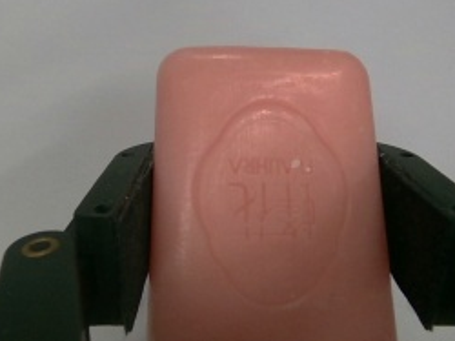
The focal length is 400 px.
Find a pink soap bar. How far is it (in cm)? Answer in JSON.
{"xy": [272, 294], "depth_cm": 7.7}
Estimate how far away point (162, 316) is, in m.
0.077
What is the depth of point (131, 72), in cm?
17.4
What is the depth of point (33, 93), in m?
0.167
